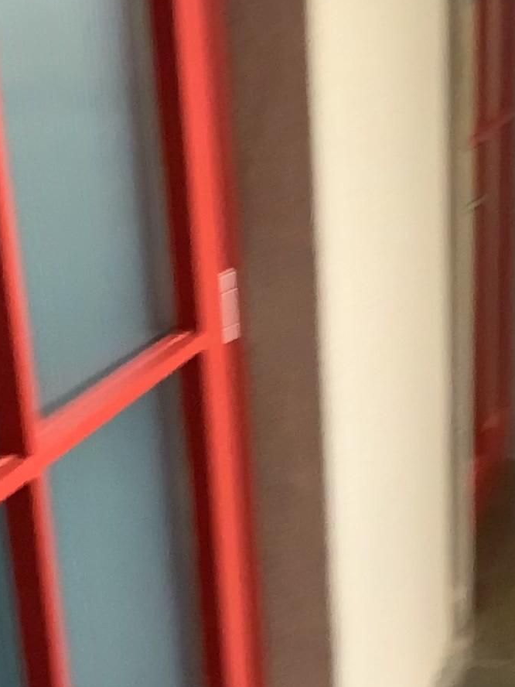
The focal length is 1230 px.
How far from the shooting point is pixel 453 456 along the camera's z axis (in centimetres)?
281

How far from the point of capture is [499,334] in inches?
141

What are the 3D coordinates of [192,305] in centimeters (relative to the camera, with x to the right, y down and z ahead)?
(-8, -5, 152)

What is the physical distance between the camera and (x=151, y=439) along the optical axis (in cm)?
165

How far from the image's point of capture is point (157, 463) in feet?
5.30

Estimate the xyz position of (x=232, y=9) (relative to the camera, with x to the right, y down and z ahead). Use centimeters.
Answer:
(-3, -41, 153)

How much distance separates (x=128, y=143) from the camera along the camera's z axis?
143 centimetres

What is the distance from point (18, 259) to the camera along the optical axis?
1593 millimetres

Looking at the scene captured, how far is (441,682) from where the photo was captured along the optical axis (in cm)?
268

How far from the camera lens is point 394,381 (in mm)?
2217

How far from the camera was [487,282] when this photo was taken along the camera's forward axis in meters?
3.42

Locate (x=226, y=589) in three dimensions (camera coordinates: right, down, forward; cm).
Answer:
(-4, 33, 166)
